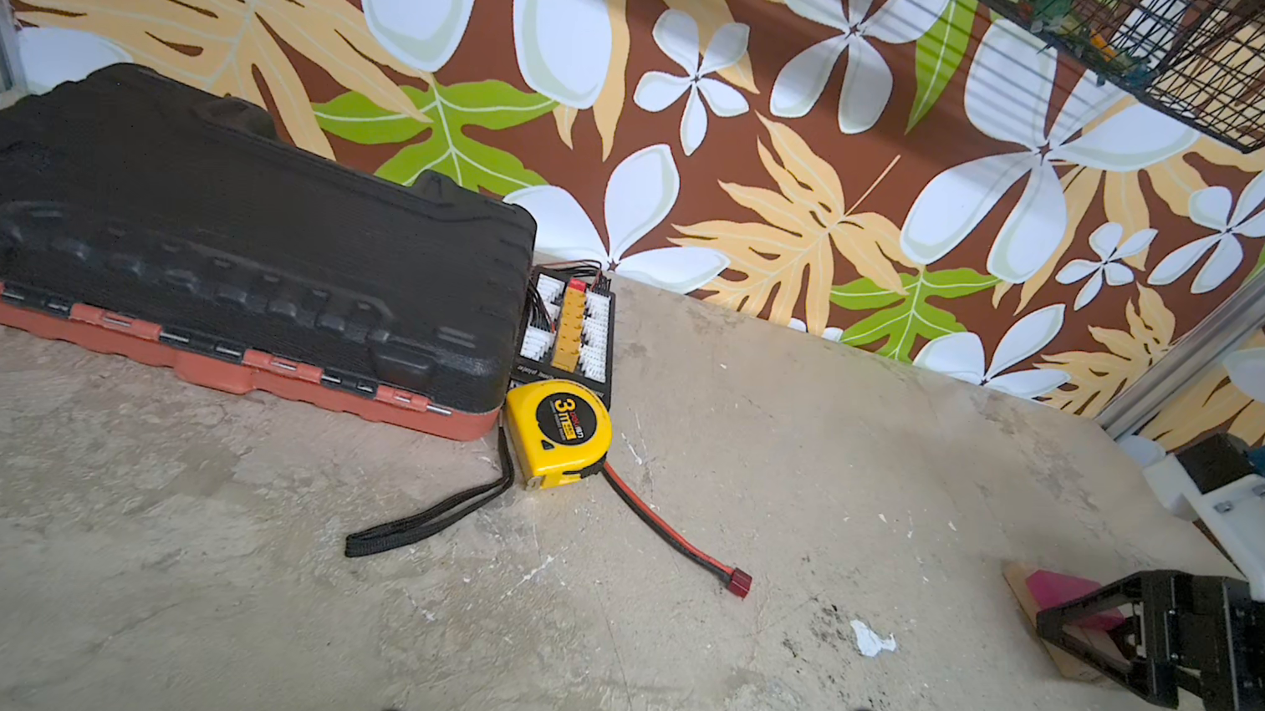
Left/right direction to push the black plastic tool case at column 114, row 218 to the yellow tape measure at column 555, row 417: right.
Looking at the image, the yellow tape measure is positioned relative to the black plastic tool case at column 114, row 218 in this vertical direction: down.
